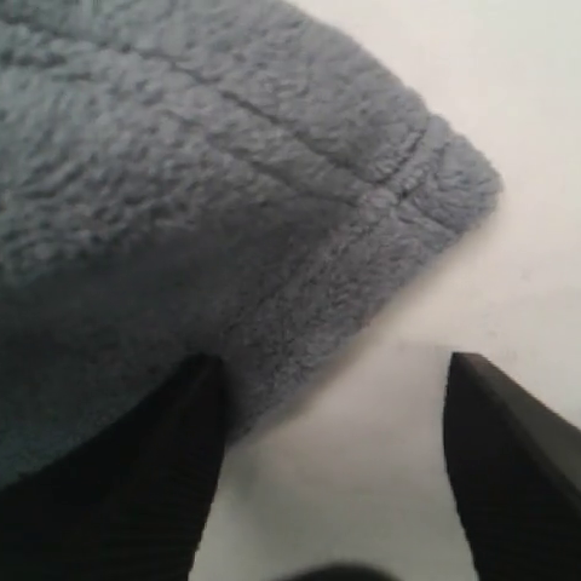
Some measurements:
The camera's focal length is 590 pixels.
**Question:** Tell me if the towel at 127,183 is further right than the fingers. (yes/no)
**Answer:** no

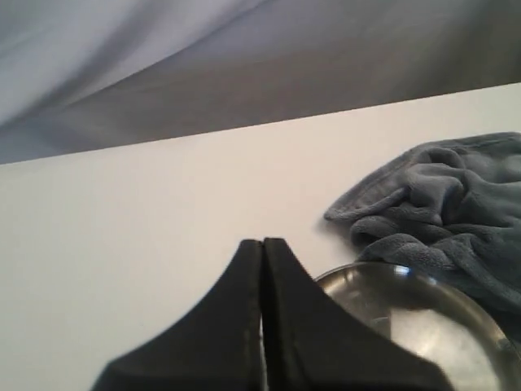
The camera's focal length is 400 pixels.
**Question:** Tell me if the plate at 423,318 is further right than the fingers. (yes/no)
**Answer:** yes

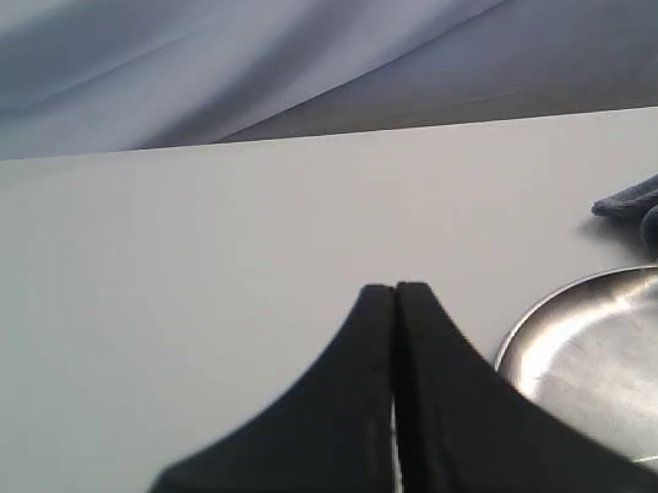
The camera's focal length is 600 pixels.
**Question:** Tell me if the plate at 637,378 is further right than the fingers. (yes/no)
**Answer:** yes

